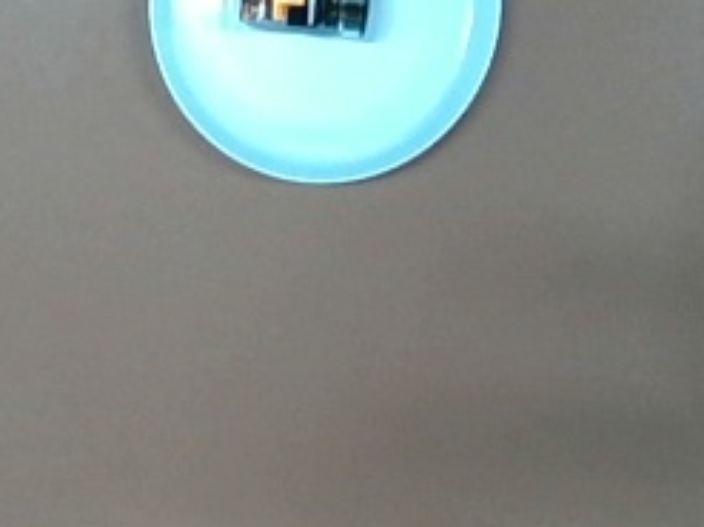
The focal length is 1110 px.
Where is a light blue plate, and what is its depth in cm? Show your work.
Pixel: (306, 106)
Endpoints: (149, 4), (500, 4)
Apparent size = 500 - 149 = 351 px
True size ~ 18.6 cm
Depth = focal length * true size / apparent size = 1110 * 18.6 / 351 = 58.8 cm
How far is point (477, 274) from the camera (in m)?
0.620
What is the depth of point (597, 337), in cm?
62.1
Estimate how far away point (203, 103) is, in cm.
60.3
